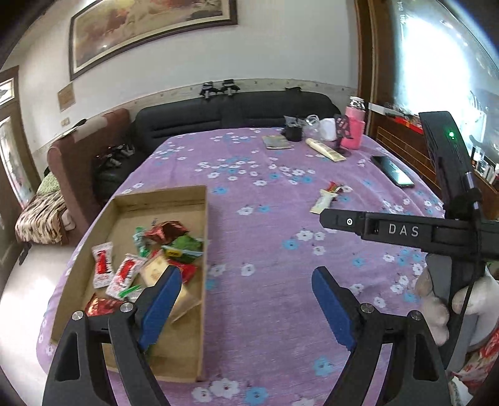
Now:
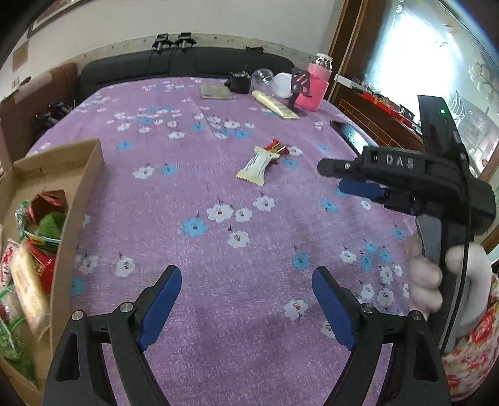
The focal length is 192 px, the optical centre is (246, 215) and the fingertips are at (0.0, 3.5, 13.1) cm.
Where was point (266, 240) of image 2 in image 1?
[335, 250]
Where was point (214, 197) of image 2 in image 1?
[299, 226]
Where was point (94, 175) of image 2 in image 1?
[208, 212]
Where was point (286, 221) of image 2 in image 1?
[347, 238]
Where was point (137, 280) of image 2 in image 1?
[259, 277]
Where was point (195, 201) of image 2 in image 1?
[287, 229]
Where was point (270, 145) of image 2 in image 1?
[329, 186]
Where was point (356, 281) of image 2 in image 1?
[394, 274]
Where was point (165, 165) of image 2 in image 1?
[260, 206]
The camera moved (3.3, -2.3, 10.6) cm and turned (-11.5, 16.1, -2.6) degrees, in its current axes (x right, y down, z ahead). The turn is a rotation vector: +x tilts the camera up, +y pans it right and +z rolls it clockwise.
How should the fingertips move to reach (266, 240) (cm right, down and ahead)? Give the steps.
In image 1: (335, 250)
Lens distortion: too large to triangulate
Estimated depth ~ 18.0 cm
Right of the camera = (x - centre x) * depth / focal length = (266 - 246) * 18.0 / 192 = 1.9 cm
Down from the camera = (y - centre y) * depth / focal length = (240 - 215) * 18.0 / 192 = 2.3 cm
Offset = (right, down, depth) - fingertips = (1.9, 2.3, 18.0) - (0.0, 3.5, 13.1) = (1.9, -1.2, 4.9) cm
Between the fingers? no
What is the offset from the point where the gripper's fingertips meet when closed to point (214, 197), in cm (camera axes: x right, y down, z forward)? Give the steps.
In image 1: (299, 226)
Lens distortion: too large to triangulate
Estimated depth ~ 20.2 cm
Right of the camera = (x - centre x) * depth / focal length = (214 - 246) * 20.2 / 192 = -3.4 cm
Down from the camera = (y - centre y) * depth / focal length = (197 - 215) * 20.2 / 192 = -1.9 cm
Offset = (right, down, depth) - fingertips = (-3.4, -1.9, 20.2) - (0.0, 3.5, 13.1) = (-3.4, -5.4, 7.1) cm
Between the fingers? no
